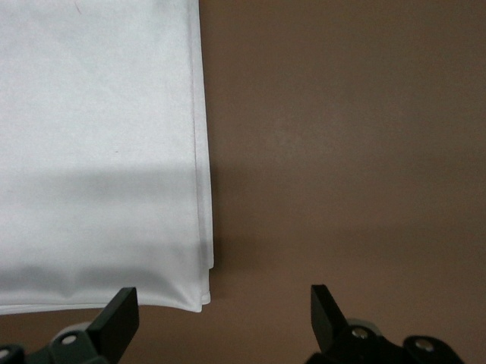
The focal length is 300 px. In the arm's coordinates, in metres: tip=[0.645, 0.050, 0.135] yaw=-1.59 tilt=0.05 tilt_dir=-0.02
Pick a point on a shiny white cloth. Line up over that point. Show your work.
Shiny white cloth: at (105, 189)
Where the gripper would land: (232, 232)
Error right in the picture ≈ -0.126 m
Error up in the picture ≈ 0.047 m
Picture right, in the arm's axes = (cos(yaw), sin(yaw)) = (cos(-1.59), sin(-1.59)) = (-0.019, -1.000)
Picture up, in the arm's axes = (-sin(yaw), cos(yaw)) = (1.000, -0.019)
Move = error right × picture right + error up × picture up = -0.126 × (-0.019, -1.000) + 0.047 × (1.000, -0.019) = (0.049, 0.125) m
Target = tip + move = (0.645, 0.050) + (0.049, 0.125) = (0.694, 0.175) m
Distance to move = √(0.049² + 0.125²) = 0.134 m
Already lined up (within 0.02 m)? 0.134 ≥ 0.02, so no
